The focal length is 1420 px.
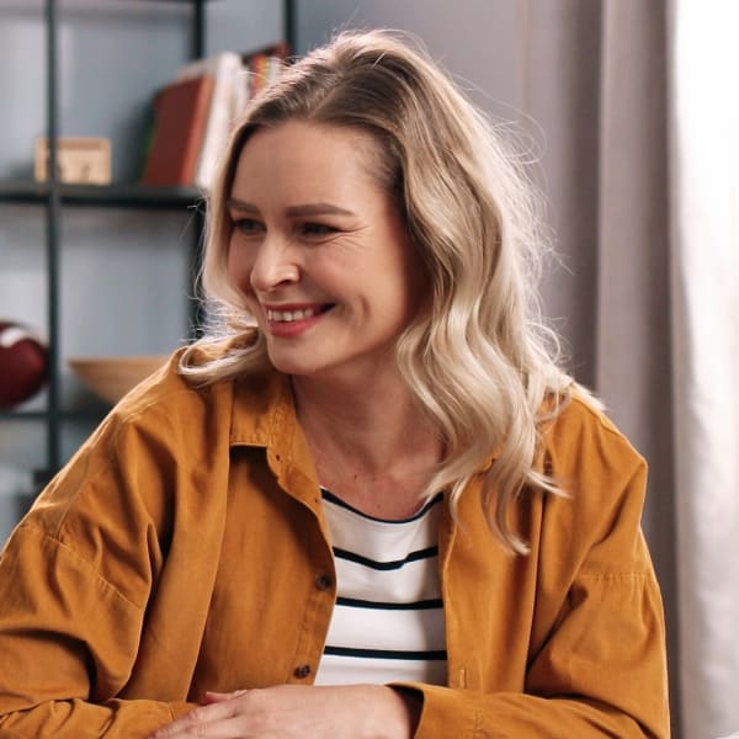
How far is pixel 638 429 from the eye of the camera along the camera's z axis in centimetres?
241

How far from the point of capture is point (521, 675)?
155 cm

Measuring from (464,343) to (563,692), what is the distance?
0.39m

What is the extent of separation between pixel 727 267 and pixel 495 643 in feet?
3.07

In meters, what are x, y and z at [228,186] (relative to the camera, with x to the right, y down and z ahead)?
(-0.15, -0.20, 1.53)

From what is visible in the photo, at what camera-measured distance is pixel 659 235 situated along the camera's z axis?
238 cm

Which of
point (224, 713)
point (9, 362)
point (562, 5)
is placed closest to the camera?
point (224, 713)

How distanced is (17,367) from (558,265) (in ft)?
4.91

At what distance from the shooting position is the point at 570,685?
150 centimetres

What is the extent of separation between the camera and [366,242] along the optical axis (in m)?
1.45

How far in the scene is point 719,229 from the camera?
7.33 ft

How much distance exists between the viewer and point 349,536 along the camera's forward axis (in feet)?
5.00

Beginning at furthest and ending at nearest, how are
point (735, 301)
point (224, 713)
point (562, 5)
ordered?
1. point (562, 5)
2. point (735, 301)
3. point (224, 713)

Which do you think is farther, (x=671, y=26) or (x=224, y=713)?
(x=671, y=26)

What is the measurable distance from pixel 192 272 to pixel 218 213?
2.36m

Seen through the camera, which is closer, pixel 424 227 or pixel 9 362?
pixel 424 227

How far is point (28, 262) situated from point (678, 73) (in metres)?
2.10

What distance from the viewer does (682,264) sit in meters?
2.24

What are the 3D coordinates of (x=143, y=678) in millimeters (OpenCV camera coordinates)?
(-234, 319, 1465)

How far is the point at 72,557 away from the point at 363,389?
1.18 feet

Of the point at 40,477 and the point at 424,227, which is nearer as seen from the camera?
the point at 424,227

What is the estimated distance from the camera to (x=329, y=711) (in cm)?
137

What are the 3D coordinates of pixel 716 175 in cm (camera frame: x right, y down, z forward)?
(55, -31, 225)
